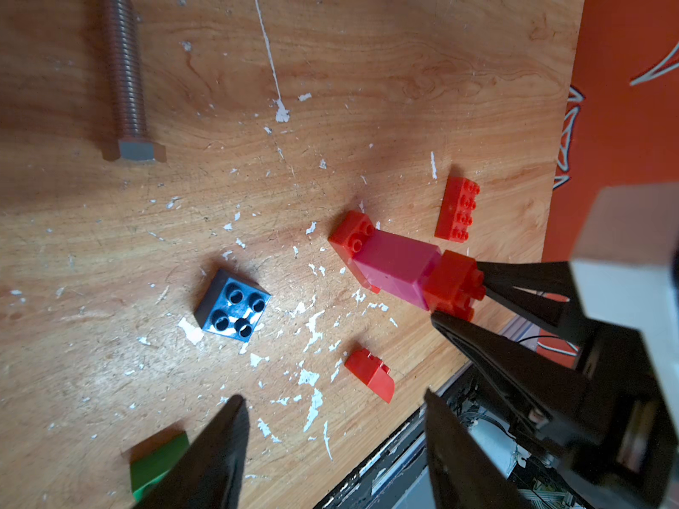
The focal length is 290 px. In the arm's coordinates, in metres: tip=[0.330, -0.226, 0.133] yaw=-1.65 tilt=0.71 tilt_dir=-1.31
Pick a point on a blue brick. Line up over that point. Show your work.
Blue brick: pixel (229, 311)
Where the gripper would land: (229, 306)
Gap right in the image ≈ 0.000 m
Gap up in the image ≈ -0.004 m
Image right, in the arm's axes = (cos(yaw), sin(yaw)) = (cos(-1.65), sin(-1.65)) = (-0.079, -0.997)
Image up, in the arm's axes = (-sin(yaw), cos(yaw)) = (0.997, -0.079)
Move = gap right × image right + gap up × image up = 0.000 × (-0.079, -0.997) + (-0.004) × (0.997, -0.079) = (-0.004, 0.000) m
New position = tip + move = (0.330, -0.226) + (-0.004, 0.000) = (0.326, -0.226) m
Length of the move = √((-0.004)² + 0.000²) = 0.004 m
Already lined up (within 0.02 m)? 0.004 < 0.02, so yes
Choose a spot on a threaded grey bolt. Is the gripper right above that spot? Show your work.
Threaded grey bolt: pixel (138, 149)
Where the gripper would land: (229, 306)
Gap right in the image ≈ -0.033 m
Gap up in the image ≈ 0.081 m
Image right, in the arm's axes = (cos(yaw), sin(yaw)) = (cos(-1.65), sin(-1.65)) = (-0.079, -0.997)
Image up, in the arm's axes = (-sin(yaw), cos(yaw)) = (0.997, -0.079)
Move = gap right × image right + gap up × image up = -0.033 × (-0.079, -0.997) + 0.081 × (0.997, -0.079) = (0.083, 0.027) m
New position = tip + move = (0.330, -0.226) + (0.083, 0.027) = (0.413, -0.199) m
Length of the move = √(0.083² + 0.027²) = 0.087 m
Lined up (within 0.02 m)? 0.087 ≥ 0.02, so no
